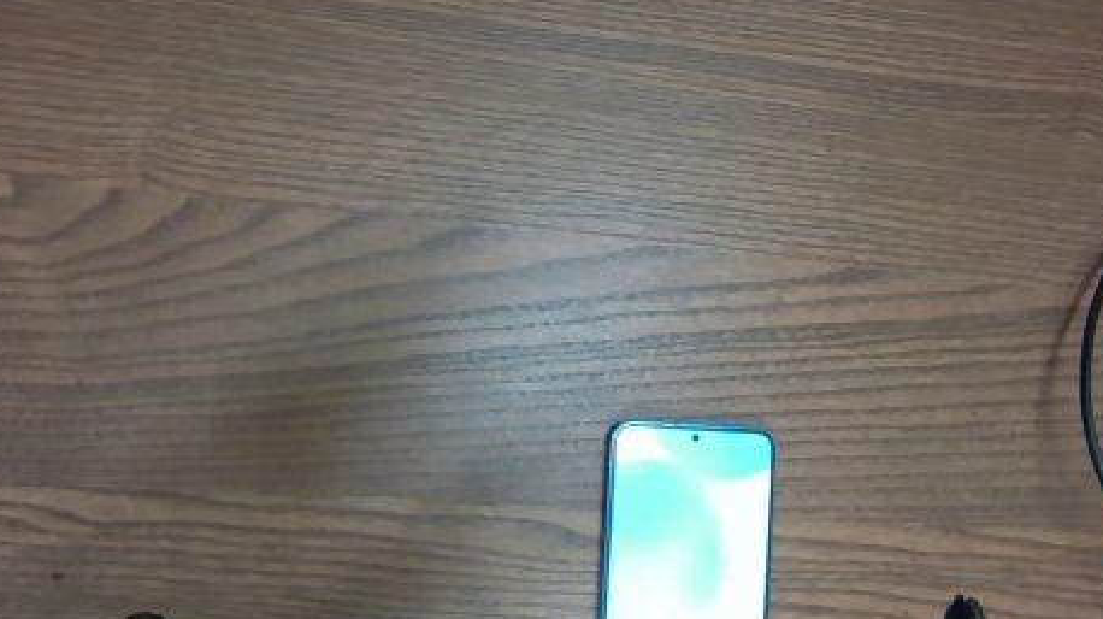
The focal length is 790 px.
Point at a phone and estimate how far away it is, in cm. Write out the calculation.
Pixel: (692, 470)
Opposite edges: (603, 603), (766, 611)
Size in pixels = √((766 - 603)² + (611 - 603)²) = 163 px
Physical size ≈ 7.4 cm
Distance from the camera = focal length × physical size / size in pixels = 790 × 7.4 / 163 = 35.9 cm
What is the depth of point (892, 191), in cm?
37.3
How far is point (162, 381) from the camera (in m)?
0.317
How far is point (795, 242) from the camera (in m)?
0.364
